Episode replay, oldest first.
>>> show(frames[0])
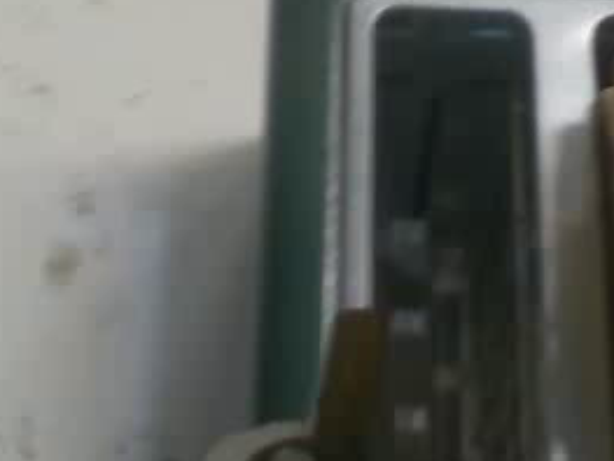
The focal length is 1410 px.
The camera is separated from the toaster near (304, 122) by 30cm.
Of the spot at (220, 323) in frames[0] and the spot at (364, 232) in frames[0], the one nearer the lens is the spot at (364, 232) in frames[0].
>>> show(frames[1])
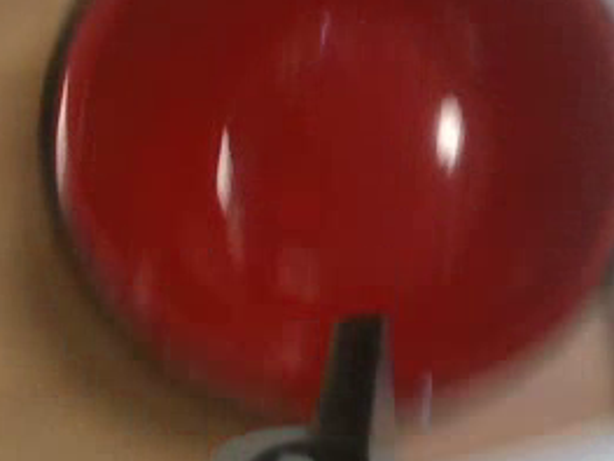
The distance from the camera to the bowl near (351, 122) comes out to 41cm.
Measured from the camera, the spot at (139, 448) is 42cm away.
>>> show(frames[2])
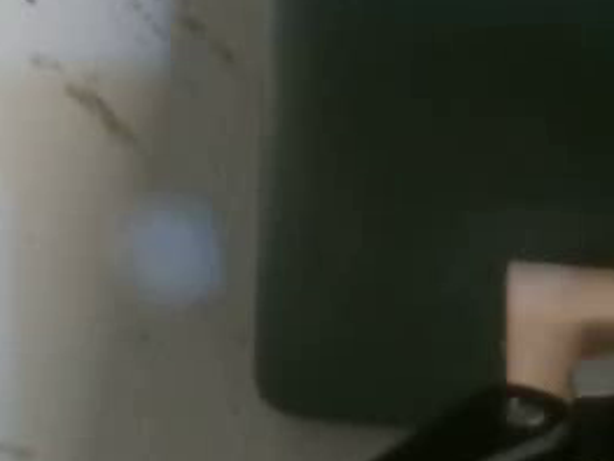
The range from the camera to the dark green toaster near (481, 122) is 20cm.
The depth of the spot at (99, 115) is 34cm.
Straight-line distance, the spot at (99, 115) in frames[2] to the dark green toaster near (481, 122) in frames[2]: 16cm.
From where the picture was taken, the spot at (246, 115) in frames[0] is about 47cm away.
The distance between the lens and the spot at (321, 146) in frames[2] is 21cm.
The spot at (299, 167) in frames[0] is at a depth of 30cm.
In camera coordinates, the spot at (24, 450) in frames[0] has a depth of 43cm.
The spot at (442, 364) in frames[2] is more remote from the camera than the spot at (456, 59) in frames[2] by 8cm.
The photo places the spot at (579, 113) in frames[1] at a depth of 38cm.
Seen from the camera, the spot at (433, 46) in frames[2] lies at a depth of 19cm.
